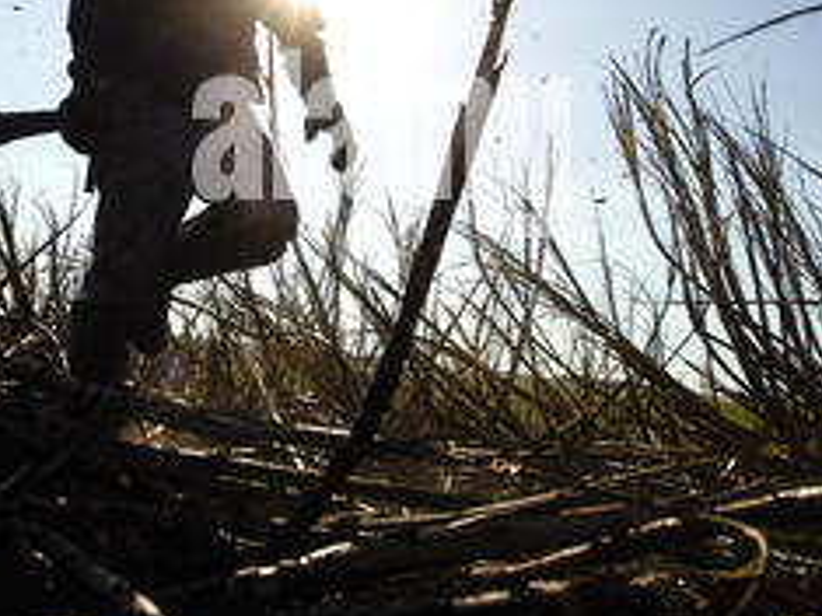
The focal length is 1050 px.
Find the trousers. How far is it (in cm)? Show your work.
Location: (162, 201)
Edge pixels: (75, 362), (243, 106)
Span in pixels = √((243 − 75)² + (362 − 106)²) = 306 px
Physical span ≈ 79.3 cm
Depth = focal length × physical span ÷ span in pixels = 1050 × 79.3 ÷ 306 = 272.1 cm
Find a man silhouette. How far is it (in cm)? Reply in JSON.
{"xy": [169, 71], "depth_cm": 275.8}
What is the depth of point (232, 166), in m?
2.959
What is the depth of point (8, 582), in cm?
120.5
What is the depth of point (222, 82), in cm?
285.6
